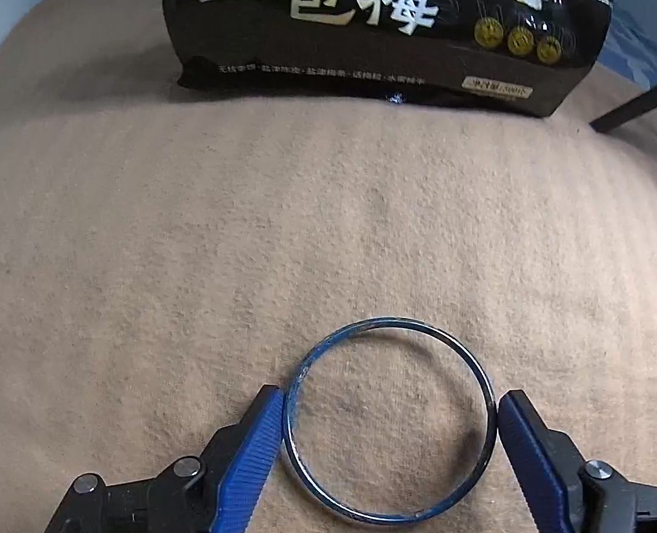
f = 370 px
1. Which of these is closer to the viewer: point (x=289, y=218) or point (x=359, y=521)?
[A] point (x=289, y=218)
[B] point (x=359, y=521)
B
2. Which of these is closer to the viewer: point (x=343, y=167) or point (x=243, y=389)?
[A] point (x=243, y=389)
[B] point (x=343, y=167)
A
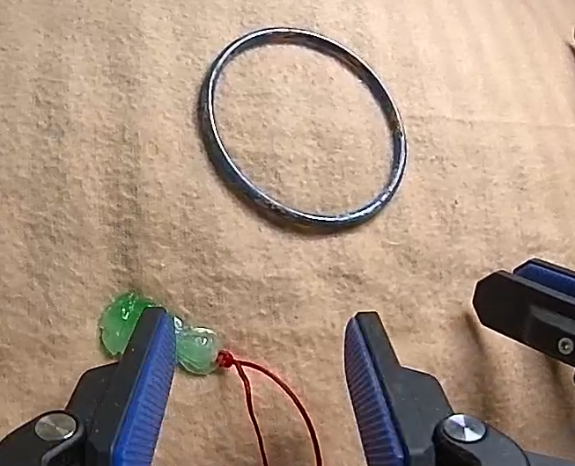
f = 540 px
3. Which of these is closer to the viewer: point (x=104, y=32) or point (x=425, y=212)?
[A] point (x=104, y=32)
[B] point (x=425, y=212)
A
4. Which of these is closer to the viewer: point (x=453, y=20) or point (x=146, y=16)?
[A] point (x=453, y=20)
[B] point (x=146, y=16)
B
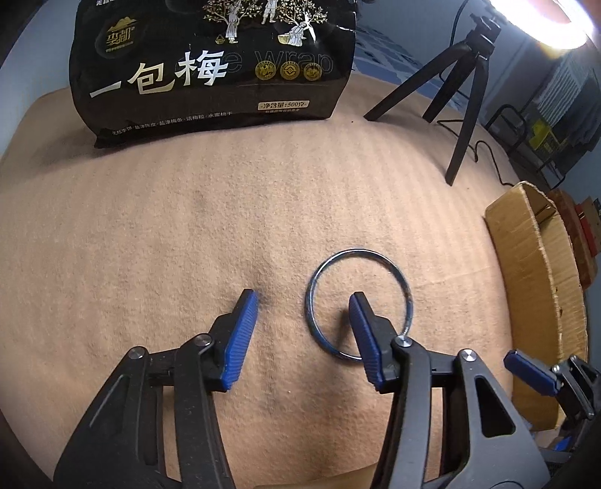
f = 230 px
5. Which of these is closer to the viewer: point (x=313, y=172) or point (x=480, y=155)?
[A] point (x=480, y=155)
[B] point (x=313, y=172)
B
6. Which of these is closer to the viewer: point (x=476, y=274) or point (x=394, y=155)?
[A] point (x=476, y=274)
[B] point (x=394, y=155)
A
